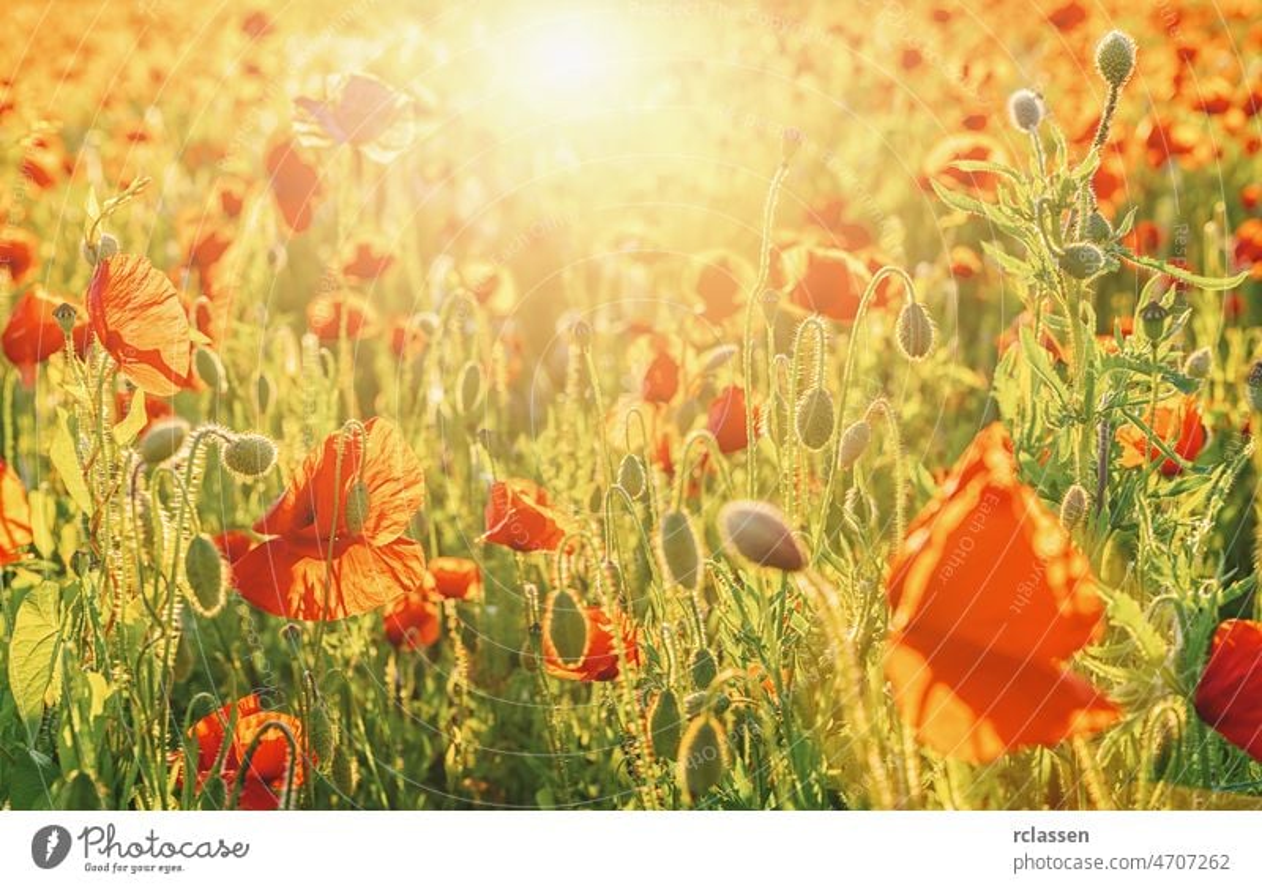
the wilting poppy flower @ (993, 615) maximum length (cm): 7.3
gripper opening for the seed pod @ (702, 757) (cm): 1.1
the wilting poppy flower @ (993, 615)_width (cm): 4.7
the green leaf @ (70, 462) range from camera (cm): 53.0
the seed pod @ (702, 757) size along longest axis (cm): 2.1
